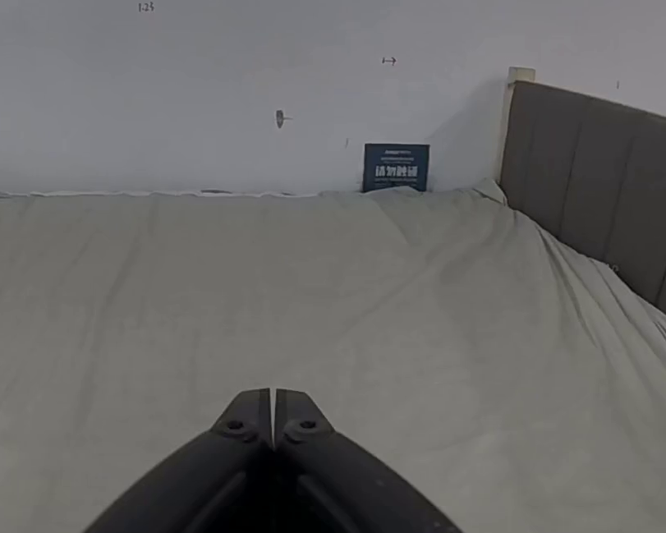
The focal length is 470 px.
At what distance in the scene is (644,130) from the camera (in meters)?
0.623

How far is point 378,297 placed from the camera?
2.258 feet

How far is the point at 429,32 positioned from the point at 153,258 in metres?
0.857

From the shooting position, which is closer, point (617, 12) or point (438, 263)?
point (438, 263)

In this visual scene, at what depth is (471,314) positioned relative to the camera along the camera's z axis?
0.649m

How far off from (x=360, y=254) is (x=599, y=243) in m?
0.429

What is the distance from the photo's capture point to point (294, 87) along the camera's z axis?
1088 millimetres

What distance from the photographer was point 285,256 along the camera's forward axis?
80.7cm

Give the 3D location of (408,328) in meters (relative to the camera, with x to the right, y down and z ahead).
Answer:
(0.101, 0.084, 0.619)

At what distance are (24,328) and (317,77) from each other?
86.9 centimetres

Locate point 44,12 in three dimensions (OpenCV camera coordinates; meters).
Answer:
(-0.727, -0.625, 0.902)

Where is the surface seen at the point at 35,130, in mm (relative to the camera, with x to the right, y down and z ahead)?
(-793, -342, 1037)

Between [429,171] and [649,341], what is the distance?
0.793 m

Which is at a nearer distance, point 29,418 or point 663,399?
point 29,418

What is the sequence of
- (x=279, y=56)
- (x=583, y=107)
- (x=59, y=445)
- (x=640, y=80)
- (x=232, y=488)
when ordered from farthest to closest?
(x=640, y=80), (x=279, y=56), (x=583, y=107), (x=59, y=445), (x=232, y=488)

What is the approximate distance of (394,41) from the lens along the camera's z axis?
3.497 ft

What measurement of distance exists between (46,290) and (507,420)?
0.656m

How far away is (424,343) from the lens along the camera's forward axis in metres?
0.593

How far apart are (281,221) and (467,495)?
2.231ft

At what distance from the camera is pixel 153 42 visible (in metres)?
0.986

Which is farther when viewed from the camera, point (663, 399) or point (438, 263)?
point (438, 263)

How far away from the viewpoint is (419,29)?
3.472 ft

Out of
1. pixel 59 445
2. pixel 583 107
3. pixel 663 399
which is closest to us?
pixel 59 445
